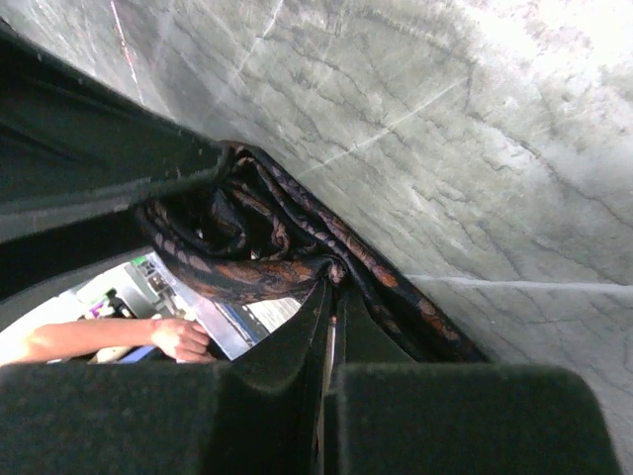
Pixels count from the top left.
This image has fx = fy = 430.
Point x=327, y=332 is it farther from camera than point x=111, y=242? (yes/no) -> No
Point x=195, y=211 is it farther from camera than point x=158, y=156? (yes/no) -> Yes
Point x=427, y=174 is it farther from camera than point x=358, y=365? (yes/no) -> Yes
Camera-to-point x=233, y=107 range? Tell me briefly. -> About 5.6 in from the camera.
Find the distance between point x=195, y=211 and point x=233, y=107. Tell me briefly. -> About 1.7 in.
